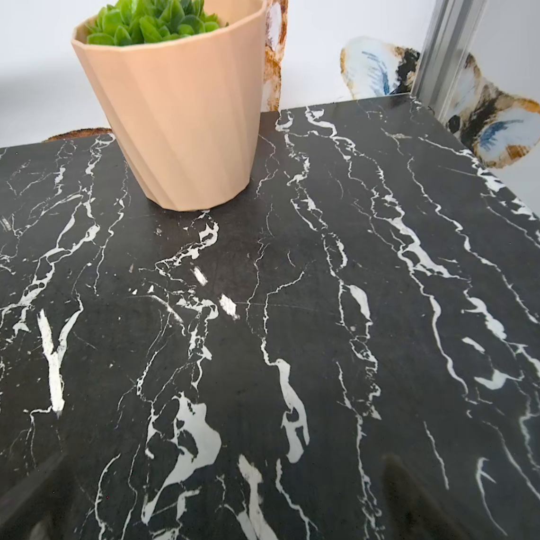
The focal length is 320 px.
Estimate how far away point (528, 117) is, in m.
0.30
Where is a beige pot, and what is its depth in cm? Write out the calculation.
Position in the image: (177, 91)
Opposite edges: (172, 40), (202, 208)
Apparent span = sqrt((202 - 172)^2 + (208 - 40)^2) = 171 px
Real span: about 11.3 cm
Depth = focal length * real span / apparent span = 320 * 11.3 / 171 = 21.1 cm
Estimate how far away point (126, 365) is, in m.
0.20
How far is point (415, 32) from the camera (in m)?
0.38
